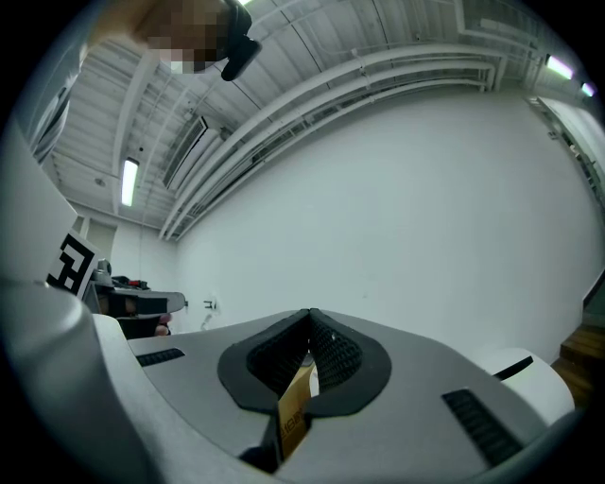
> What's the distance from my viewpoint to point column 195, row 267, in m? Roughly is fine.
Around 1.92 meters
> Okay, how far behind point column 379, row 229 does point column 254, row 283 sit, in m? Roughly is fine.
Around 0.41 meters
> Measure how far point column 195, row 267 and point column 254, row 283 are from each other. (Unit: m) Roughly is fine.
Around 1.49 meters
